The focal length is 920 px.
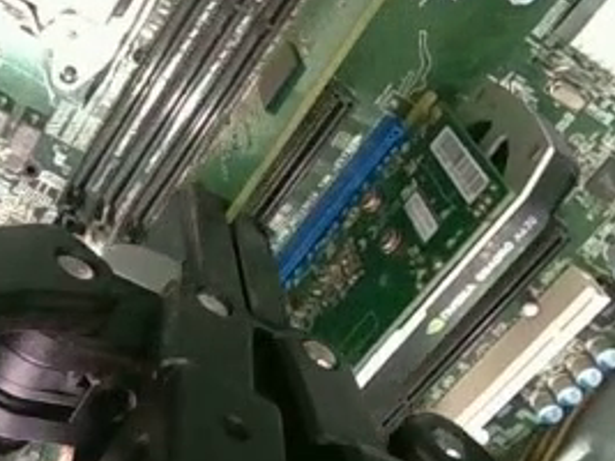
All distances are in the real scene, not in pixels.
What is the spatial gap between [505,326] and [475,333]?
13 millimetres

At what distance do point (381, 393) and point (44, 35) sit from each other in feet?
0.42

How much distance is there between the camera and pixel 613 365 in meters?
0.32

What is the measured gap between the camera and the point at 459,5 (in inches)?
10.24

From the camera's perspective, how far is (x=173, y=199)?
16.8 centimetres

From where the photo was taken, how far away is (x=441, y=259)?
0.22 meters

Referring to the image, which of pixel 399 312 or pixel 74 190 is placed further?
pixel 74 190

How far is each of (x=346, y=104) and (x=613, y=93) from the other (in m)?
0.08

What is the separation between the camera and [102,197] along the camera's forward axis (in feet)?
0.88

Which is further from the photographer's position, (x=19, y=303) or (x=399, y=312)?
(x=399, y=312)

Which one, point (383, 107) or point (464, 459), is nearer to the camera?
point (464, 459)

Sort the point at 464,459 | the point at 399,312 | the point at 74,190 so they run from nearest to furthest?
the point at 464,459 < the point at 399,312 < the point at 74,190

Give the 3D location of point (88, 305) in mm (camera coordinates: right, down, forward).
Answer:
(-28, 9, 113)

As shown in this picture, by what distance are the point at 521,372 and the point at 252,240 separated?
16.9 centimetres

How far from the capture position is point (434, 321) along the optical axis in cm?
22.4

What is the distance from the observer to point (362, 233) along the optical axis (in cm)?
25.6

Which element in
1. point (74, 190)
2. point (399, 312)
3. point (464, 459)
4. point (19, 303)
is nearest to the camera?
point (19, 303)

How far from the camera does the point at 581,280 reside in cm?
29.7

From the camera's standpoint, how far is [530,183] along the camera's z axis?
0.690ft

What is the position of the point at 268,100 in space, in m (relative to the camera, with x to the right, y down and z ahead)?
(-0.012, -0.037, 0.263)

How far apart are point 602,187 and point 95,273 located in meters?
0.21

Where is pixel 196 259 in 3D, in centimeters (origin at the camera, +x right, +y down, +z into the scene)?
(-1.8, 0.5, 14.4)
